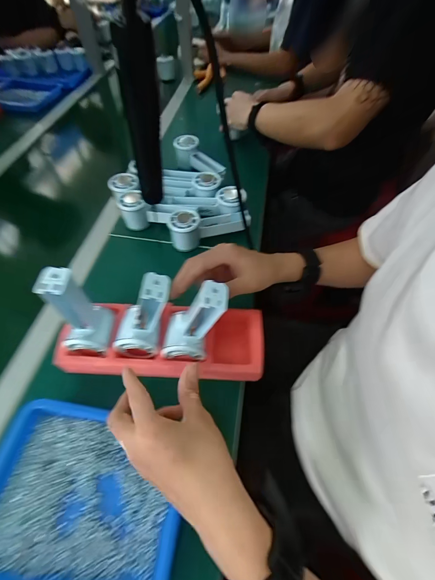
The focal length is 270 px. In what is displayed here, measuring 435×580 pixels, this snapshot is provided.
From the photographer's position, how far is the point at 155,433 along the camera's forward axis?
22.7cm

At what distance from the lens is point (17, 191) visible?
1152 millimetres

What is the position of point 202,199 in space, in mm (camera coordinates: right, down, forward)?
(-30, -180, 536)

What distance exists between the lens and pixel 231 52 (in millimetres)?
1007

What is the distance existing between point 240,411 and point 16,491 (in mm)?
281

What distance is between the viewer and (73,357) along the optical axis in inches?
14.06

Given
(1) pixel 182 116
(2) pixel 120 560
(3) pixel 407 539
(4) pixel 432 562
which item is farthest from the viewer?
(1) pixel 182 116

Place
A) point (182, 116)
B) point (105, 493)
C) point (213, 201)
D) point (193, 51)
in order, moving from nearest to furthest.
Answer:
point (105, 493)
point (213, 201)
point (182, 116)
point (193, 51)

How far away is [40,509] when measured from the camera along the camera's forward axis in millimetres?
297

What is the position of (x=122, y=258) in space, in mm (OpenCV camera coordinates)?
(-200, -66, 570)

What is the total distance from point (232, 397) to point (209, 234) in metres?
0.294

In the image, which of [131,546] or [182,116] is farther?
[182,116]

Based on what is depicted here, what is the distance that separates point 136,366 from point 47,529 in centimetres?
18.6

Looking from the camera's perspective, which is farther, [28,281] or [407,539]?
[28,281]

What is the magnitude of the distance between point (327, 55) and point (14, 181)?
121.6cm

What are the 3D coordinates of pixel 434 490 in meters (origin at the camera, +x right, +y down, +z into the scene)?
(0.143, 0.132, 0.178)

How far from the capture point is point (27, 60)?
1.017 m

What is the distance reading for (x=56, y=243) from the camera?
1.423 m

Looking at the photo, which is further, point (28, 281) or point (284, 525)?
point (28, 281)

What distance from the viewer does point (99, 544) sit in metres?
0.285

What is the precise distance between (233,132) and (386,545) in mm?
747

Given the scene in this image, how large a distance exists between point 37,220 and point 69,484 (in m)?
1.326

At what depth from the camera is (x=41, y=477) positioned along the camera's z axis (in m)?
0.311
